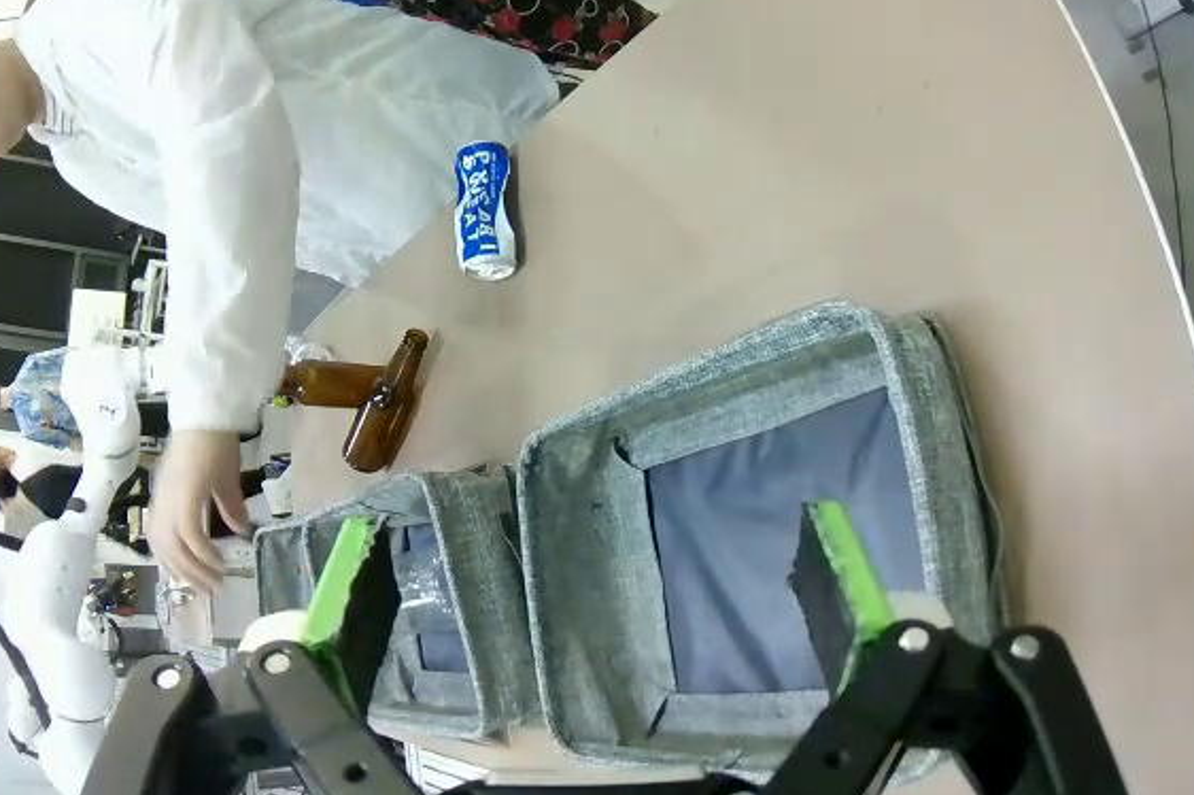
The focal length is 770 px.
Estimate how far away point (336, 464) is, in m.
1.018
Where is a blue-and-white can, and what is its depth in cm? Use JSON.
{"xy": [487, 256], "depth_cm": 67.8}
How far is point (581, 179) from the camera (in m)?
0.649
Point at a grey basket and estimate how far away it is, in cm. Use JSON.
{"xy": [615, 706], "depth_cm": 47.3}
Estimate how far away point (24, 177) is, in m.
5.093
